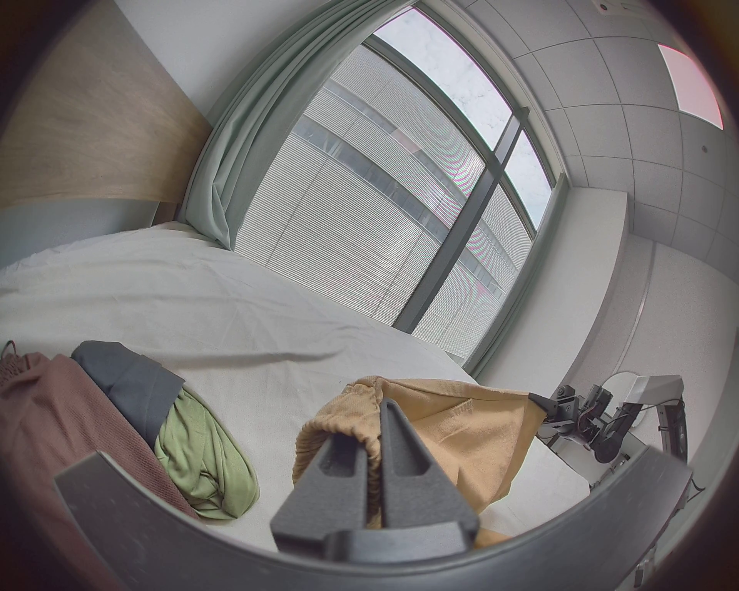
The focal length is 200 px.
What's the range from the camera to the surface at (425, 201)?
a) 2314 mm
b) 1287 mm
b)
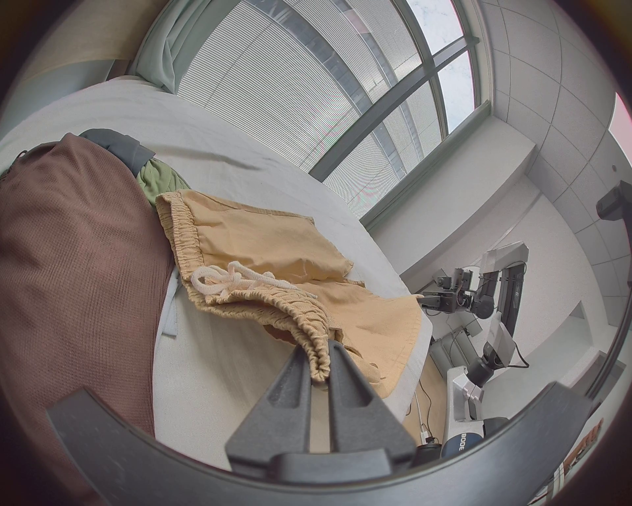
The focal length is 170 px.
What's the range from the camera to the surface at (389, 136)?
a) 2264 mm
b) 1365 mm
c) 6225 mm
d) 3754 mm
b)
